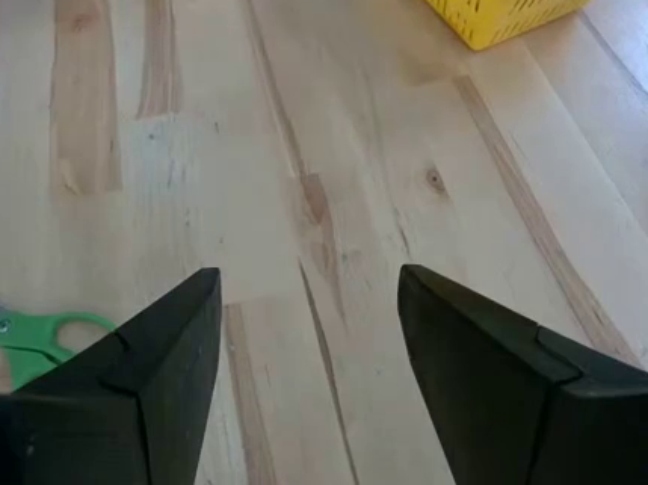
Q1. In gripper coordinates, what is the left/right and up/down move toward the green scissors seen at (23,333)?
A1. It's 13.3cm to the left and 8.4cm down in the gripper's frame.

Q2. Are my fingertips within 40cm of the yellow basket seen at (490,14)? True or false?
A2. true

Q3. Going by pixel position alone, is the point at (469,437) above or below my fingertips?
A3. In the image, the point at (469,437) is below the fingertips.

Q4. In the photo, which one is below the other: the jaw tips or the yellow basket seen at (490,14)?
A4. The jaw tips appear below the yellow basket seen at (490,14) in the photo.

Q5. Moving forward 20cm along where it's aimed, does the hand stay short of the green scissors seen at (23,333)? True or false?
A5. false

